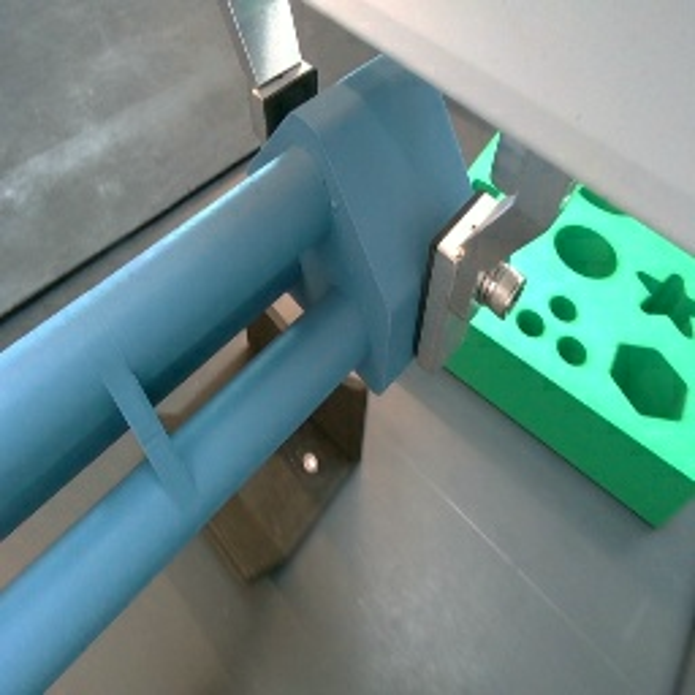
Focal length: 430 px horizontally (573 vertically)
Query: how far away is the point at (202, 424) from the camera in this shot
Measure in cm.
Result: about 11.1 centimetres
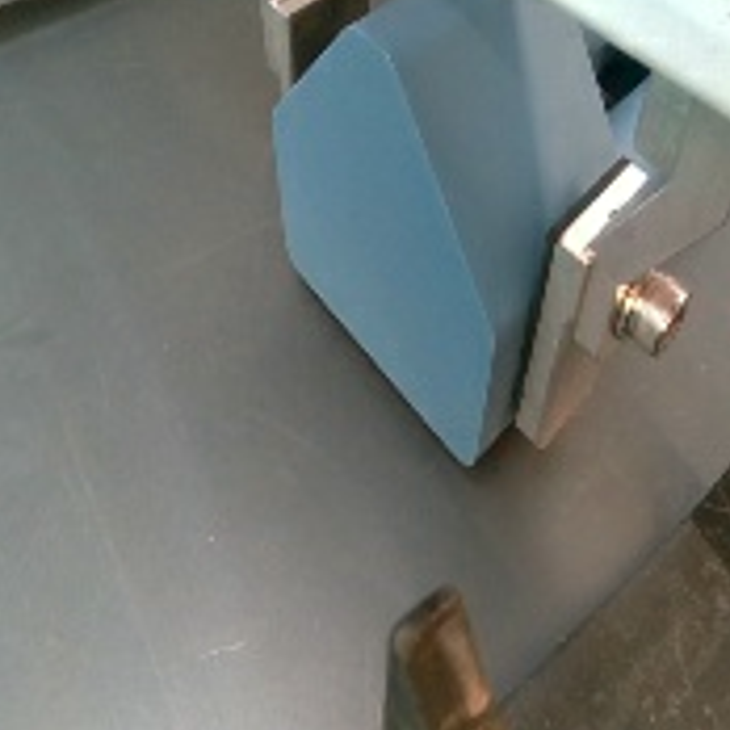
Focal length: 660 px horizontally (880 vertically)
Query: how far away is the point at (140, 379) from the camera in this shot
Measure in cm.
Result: about 15.4 centimetres
